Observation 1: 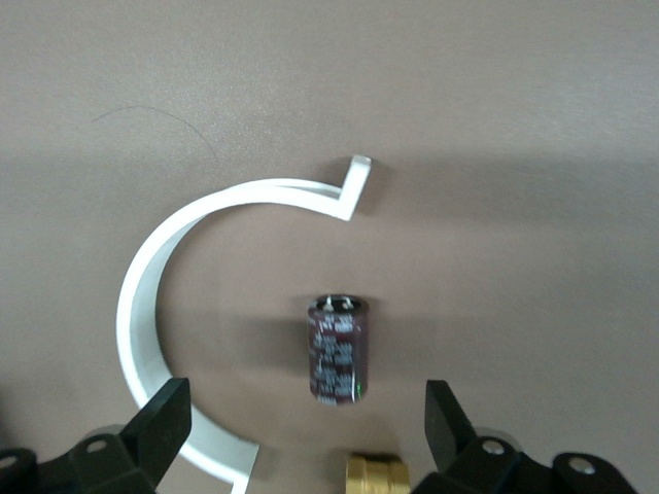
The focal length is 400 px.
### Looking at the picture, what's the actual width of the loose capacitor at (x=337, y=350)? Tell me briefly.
2.8 centimetres, roughly.

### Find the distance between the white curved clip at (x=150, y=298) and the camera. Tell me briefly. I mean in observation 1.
Around 21.0 centimetres.

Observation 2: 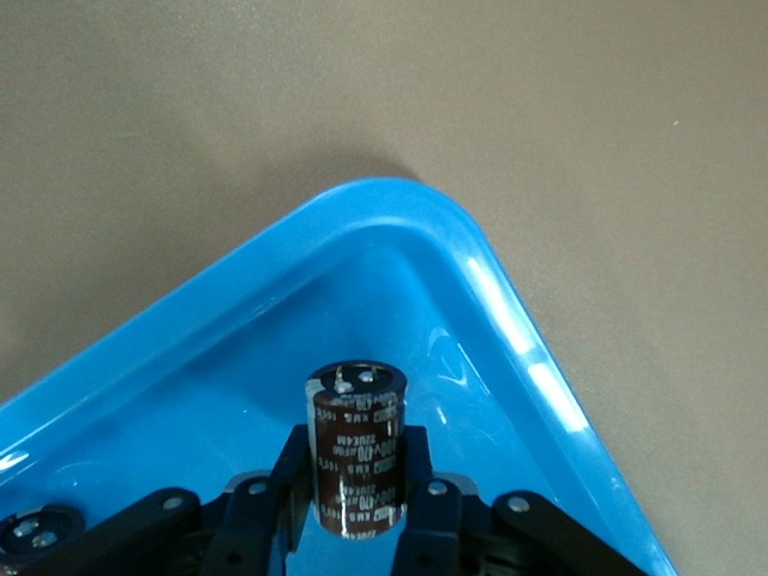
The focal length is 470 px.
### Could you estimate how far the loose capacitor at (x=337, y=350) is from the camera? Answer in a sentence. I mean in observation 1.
I'd say 18.5 centimetres.

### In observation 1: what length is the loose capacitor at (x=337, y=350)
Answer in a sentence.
It's 5.3 centimetres long.

